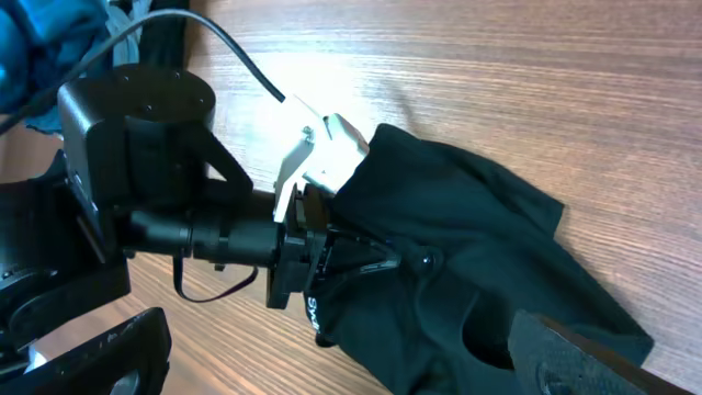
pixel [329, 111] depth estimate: 35.9 centimeters
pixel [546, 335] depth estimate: 8.0 centimeters
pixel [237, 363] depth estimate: 41.2 centimeters
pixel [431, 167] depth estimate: 29.9 centimeters
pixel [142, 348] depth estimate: 8.1 centimeters
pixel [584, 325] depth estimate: 24.4 centimeters
